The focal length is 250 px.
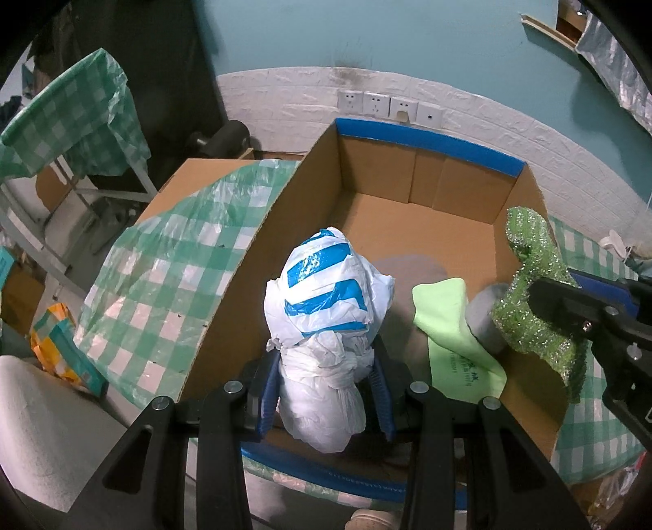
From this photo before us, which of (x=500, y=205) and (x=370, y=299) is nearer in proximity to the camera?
(x=370, y=299)

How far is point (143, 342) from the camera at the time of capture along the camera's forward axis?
0.799ft

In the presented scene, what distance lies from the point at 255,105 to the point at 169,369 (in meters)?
0.935

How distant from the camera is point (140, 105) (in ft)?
1.522

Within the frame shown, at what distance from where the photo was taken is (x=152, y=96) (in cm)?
48.5

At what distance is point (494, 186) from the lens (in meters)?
0.227

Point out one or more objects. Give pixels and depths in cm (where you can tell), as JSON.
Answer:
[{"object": "open cardboard box", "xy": [416, 212], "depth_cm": 30.1}, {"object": "green checked cover", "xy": [163, 277], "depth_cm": 29.2}, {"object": "light green cloth", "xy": [452, 326], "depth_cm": 16.5}, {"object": "sparkly green cloth", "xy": [514, 312]}]

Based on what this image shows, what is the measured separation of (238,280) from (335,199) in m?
0.192

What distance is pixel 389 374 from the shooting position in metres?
0.086

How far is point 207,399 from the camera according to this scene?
0.068 meters

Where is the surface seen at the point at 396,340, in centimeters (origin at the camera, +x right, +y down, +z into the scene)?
(6.1, 5.5, 20.0)

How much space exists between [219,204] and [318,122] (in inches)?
24.87

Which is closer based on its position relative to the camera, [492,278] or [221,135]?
[492,278]

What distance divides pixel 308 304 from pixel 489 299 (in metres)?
0.161

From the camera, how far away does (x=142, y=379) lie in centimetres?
21.5

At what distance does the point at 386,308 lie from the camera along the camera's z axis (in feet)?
0.347

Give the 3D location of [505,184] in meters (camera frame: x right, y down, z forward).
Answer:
(0.207, -0.103, 0.217)

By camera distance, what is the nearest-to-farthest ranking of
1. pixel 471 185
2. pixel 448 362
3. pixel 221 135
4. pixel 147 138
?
pixel 448 362, pixel 471 185, pixel 147 138, pixel 221 135
